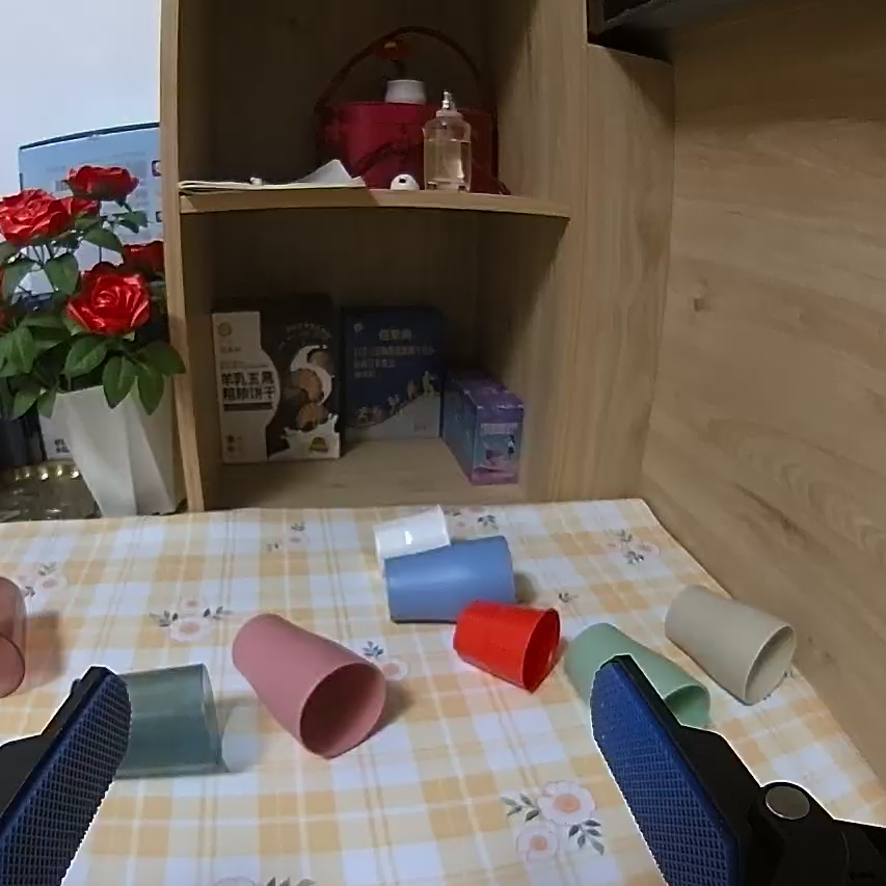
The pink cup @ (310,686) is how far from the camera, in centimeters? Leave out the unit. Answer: 38.1
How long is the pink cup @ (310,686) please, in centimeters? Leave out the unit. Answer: 11.8
